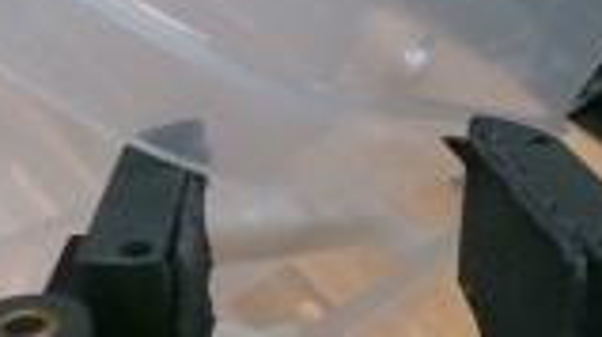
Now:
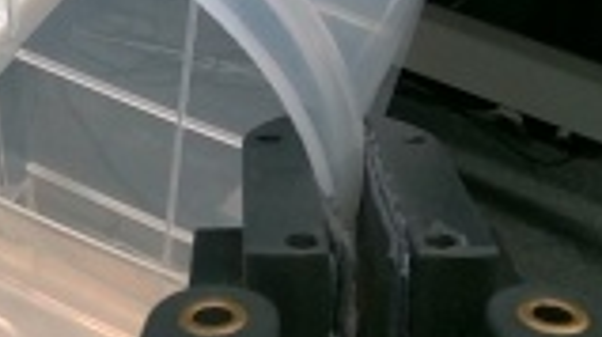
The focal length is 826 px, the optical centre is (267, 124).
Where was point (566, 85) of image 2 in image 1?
out of view
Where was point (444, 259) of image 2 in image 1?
on the gripper
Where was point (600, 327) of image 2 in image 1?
on the gripper
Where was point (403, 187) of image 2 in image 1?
on the gripper
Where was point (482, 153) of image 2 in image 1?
out of view
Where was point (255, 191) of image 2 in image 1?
on the gripper
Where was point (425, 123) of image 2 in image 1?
out of view
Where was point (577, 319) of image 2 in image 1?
on the gripper
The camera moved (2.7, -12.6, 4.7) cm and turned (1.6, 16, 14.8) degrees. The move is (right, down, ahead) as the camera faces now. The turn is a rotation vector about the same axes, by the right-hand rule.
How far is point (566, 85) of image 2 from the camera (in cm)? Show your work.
Match in image 1: out of view, so can't triangulate
Depth by eye ≈ 157.3 cm
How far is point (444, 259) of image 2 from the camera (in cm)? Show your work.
Match in image 1: it moves with the camera, so can't triangulate
Depth by eye ≈ 7.7 cm
